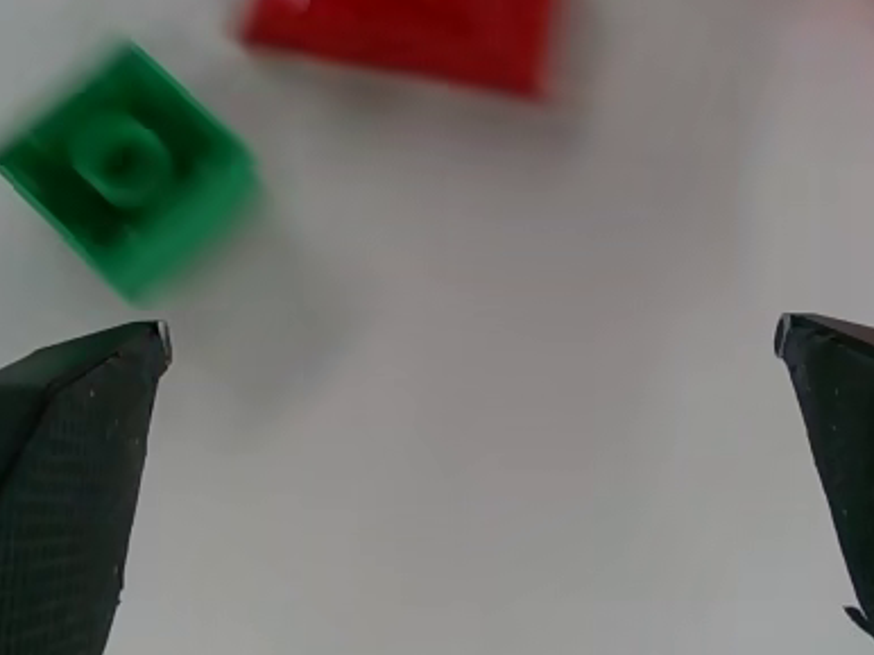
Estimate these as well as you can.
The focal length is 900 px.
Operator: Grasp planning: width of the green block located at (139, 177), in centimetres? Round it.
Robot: approximately 4 centimetres
